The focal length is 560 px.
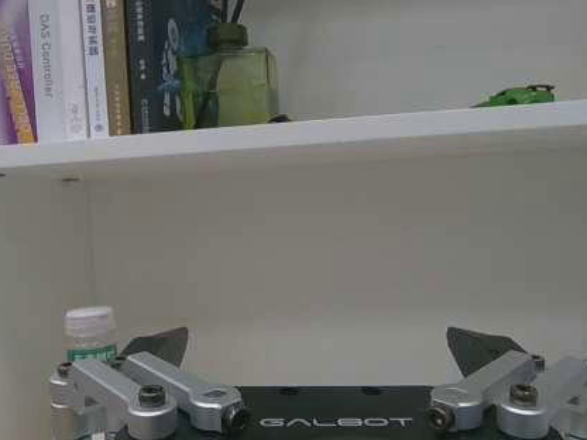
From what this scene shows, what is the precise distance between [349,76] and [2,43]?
36.2 cm

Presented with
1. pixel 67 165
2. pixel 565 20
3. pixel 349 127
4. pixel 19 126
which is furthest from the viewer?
pixel 565 20

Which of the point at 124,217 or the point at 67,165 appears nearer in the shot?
the point at 67,165

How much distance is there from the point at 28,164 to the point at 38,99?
3.44 inches

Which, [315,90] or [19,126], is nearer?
[19,126]

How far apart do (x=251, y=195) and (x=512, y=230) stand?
0.303 metres

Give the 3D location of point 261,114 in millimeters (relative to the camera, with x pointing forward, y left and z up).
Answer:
(532, 31, 101)

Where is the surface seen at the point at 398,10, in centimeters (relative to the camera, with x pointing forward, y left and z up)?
(63.5, -12.1, 24.2)

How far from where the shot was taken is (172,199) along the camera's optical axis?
0.670 meters

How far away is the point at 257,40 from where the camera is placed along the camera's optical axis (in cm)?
65.4

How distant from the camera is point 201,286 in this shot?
67.2 cm

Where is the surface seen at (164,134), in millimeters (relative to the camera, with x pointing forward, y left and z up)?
(425, 100, 66)

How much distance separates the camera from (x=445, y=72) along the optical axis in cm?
63.3

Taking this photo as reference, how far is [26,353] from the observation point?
0.538 meters

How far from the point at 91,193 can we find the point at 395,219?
1.215 feet

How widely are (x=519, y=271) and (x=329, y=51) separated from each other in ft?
1.099

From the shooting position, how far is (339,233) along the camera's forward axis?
0.651 metres

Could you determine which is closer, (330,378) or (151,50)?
(151,50)

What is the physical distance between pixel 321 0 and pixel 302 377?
1.462 feet

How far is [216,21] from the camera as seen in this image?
2.068ft

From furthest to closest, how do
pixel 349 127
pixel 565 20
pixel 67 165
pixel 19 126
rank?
pixel 565 20 → pixel 19 126 → pixel 67 165 → pixel 349 127

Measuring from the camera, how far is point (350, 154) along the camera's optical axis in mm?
521

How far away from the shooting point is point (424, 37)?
633 mm
